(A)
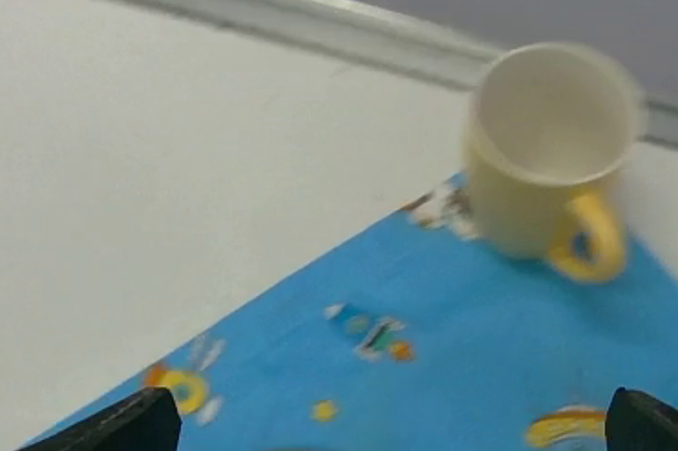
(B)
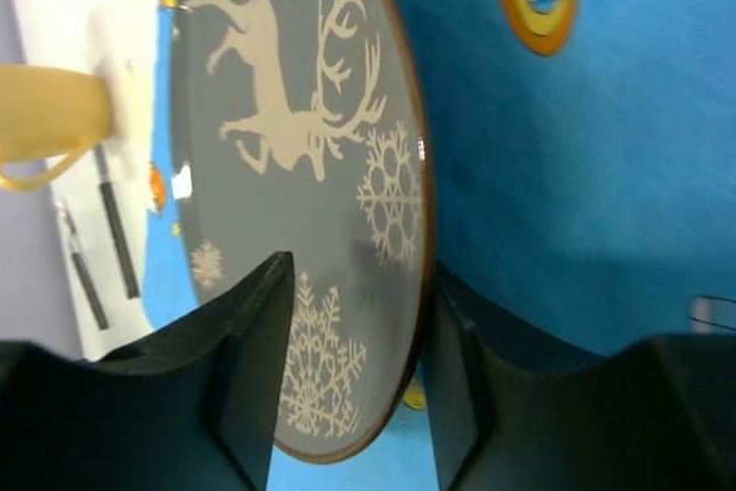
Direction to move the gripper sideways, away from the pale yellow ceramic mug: right.
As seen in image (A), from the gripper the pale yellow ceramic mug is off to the right.
